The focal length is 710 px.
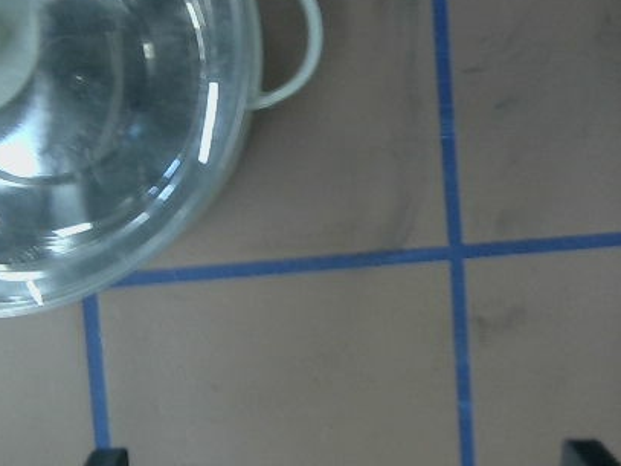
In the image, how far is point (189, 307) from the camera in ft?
1.558

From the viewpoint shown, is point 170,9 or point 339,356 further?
point 339,356

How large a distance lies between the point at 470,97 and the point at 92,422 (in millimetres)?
336

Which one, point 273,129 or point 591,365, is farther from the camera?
point 591,365

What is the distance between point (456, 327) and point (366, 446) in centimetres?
10.3

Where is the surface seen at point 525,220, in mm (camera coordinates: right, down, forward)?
(147, -9, 487)

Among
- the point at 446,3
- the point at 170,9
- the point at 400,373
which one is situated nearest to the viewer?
the point at 170,9

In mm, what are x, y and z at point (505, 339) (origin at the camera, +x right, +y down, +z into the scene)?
(135, 74, 497)

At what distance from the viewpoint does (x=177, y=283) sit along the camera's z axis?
472 mm

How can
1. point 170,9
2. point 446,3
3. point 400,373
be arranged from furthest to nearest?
1. point 400,373
2. point 446,3
3. point 170,9

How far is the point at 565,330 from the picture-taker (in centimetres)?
50.0

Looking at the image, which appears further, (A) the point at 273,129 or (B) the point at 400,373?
(B) the point at 400,373

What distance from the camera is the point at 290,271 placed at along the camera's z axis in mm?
477

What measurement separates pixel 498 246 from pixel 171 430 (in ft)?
0.837

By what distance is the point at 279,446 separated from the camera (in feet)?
1.618

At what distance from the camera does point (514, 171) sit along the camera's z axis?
0.482m

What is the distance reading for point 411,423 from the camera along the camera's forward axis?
1.638 ft

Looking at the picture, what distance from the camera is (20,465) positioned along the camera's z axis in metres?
0.479

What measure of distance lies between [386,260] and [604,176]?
0.528 feet

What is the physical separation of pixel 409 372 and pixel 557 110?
20.5cm

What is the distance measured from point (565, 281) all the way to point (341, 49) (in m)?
0.222

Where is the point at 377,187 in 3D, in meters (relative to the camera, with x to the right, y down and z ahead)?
(0.045, -0.031, 0.475)

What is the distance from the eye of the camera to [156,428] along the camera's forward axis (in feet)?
1.588
